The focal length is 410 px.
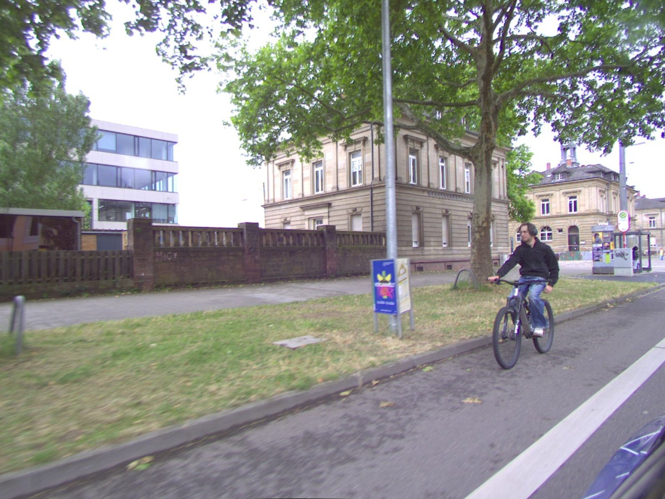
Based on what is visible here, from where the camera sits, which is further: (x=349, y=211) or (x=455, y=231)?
(x=455, y=231)

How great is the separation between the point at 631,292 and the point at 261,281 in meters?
13.2

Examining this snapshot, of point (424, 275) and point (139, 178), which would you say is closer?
point (424, 275)

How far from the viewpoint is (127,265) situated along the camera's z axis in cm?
1402

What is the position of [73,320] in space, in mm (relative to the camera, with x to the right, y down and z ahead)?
(-5553, 1477, 8485)

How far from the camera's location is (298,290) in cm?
1473

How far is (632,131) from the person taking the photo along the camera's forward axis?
17836 millimetres

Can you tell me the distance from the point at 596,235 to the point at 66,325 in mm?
27425

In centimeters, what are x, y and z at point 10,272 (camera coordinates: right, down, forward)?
(-959, 68, 1163)

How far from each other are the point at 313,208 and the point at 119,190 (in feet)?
93.1

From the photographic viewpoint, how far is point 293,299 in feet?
40.7

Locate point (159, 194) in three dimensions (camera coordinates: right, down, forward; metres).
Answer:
(-20.91, -6.40, 48.57)

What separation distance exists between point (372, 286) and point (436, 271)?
20433mm

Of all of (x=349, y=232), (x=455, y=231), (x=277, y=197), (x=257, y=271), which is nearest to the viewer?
(x=257, y=271)

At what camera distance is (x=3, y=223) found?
12.5m

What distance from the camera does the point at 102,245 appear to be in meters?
22.2

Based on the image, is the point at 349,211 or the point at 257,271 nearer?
the point at 257,271

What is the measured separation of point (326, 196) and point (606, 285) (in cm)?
1672

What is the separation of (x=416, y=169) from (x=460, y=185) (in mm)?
5104

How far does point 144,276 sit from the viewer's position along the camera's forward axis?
14.3 metres

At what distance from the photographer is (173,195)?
4983 cm

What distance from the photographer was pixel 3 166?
62.8ft

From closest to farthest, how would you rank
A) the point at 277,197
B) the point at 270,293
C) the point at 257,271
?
the point at 270,293 → the point at 257,271 → the point at 277,197
